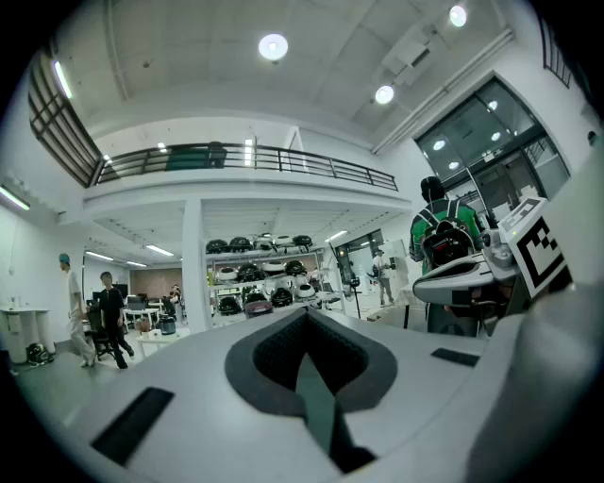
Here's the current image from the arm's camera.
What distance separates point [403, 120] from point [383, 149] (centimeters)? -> 121.0
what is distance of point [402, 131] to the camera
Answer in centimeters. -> 334.5
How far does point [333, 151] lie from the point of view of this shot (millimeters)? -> 3534
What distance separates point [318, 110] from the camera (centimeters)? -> 350.3
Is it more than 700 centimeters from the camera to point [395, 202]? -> No.
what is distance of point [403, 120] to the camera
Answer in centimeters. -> 316.9
